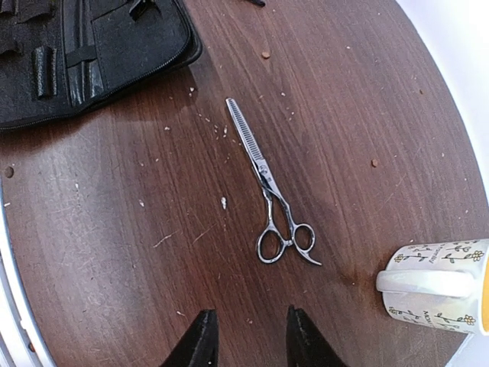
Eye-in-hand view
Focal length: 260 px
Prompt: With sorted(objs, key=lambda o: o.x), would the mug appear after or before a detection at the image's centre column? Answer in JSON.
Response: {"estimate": "after"}

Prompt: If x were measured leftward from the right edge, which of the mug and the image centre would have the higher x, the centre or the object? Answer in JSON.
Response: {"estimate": "the centre"}

